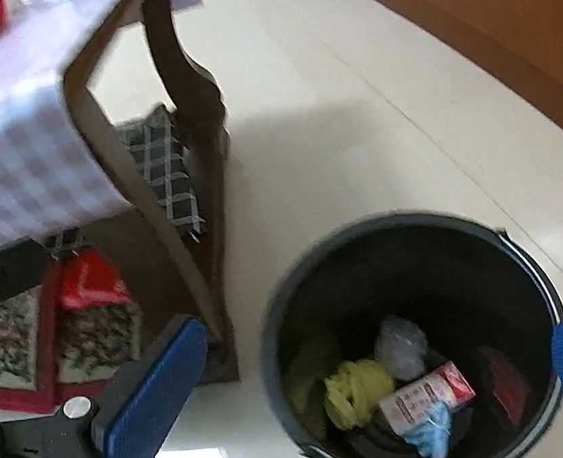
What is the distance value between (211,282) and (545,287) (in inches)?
15.16

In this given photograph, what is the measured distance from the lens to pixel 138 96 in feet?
3.40

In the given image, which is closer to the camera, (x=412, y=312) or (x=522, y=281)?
(x=522, y=281)

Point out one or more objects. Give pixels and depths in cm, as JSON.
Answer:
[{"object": "blue wad", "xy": [432, 433], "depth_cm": 39.8}, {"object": "yellow wad", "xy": [357, 392], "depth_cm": 44.3}, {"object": "black trash bucket", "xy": [536, 294], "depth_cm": 29.0}, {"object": "grey wad", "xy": [401, 348], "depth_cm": 44.4}]

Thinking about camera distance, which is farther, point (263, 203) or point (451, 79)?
point (451, 79)

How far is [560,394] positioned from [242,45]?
1146 mm

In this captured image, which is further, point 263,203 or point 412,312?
point 263,203

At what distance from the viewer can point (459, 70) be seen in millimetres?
877

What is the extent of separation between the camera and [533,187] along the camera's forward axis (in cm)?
62.8

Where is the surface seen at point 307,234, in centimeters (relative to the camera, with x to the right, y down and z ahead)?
(4.2, 0.9, 66.5)

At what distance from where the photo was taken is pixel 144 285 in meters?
0.40

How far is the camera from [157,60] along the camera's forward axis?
0.65 metres

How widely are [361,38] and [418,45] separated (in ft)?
0.53

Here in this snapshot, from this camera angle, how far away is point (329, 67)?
960 mm

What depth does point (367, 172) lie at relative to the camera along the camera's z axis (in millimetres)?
722

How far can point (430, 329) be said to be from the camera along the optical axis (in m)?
0.46

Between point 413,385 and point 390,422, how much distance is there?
0.05 meters

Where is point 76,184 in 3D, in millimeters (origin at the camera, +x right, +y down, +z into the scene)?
(-135, -26, 246)
